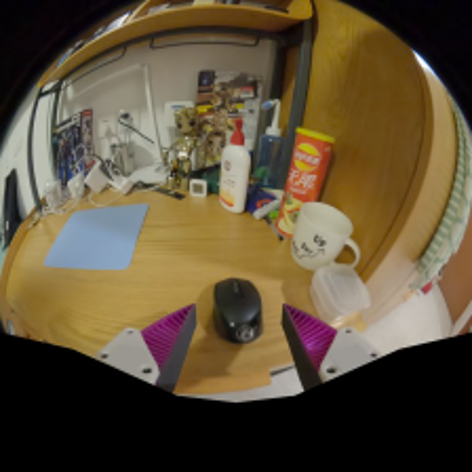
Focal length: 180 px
how wide the black computer mouse near 239,306 is? (in inches)
2.0in
what is distance of the white mug near 321,232 to the camera
(in inches)
9.6in
